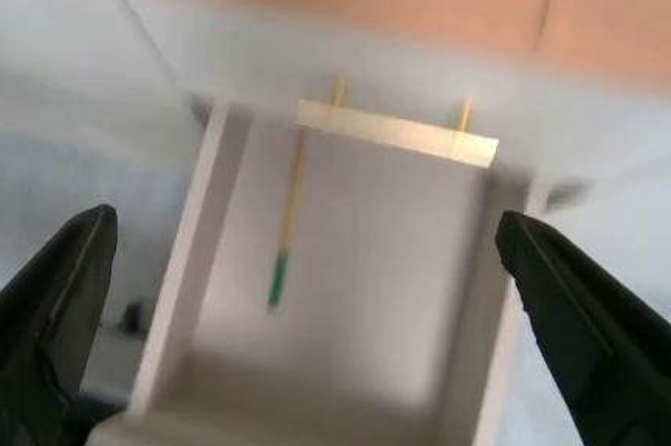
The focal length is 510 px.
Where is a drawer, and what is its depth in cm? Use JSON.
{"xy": [318, 400], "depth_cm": 62.9}
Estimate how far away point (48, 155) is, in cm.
101.3
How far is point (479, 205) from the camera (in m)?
0.619
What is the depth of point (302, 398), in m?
0.630
